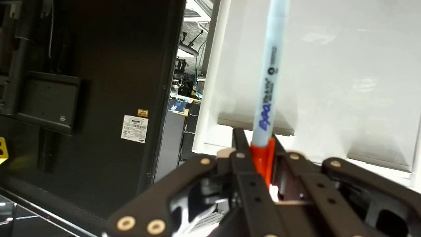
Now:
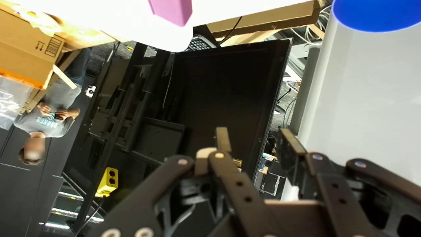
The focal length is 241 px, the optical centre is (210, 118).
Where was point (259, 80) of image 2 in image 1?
[158, 22]
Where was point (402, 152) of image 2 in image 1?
[291, 87]
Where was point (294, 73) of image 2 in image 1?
[204, 13]
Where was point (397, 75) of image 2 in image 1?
[289, 16]
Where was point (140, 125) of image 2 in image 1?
[23, 81]
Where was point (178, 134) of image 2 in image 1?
[73, 88]
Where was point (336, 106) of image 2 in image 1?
[239, 48]
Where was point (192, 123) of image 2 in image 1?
[88, 74]
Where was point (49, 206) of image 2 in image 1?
out of view
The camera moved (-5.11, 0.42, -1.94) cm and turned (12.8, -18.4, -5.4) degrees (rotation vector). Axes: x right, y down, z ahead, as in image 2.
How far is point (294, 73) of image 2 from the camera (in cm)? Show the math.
Match in image 1: (204, 13)
Lens distortion: small
Corrected for the turn = (204, 13) rotated by (-12.8, 18.4, 5.4) degrees = (289, 73)
Disparity in x = 289 - 294 = -5 px, too small to triangulate
Depth ≈ 237.6 cm
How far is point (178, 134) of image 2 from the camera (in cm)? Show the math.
Match in image 1: (73, 88)
Lens distortion: small
Corrected for the turn = (73, 88) rotated by (-12.8, 18.4, 5.4) degrees = (163, 135)
Disparity in x = 163 - 178 = -15 px
Pixels from centre = 163 - 210 = -47 px
Depth = (focal length * move right - pixels from centre * move ahead) / disparity = (241 * (-5.11) - (-47) * (-1.94)) / (-15) = (-1231.51 - 91.18) / (-15) = -1322.69 / (-15) = 88.2 cm
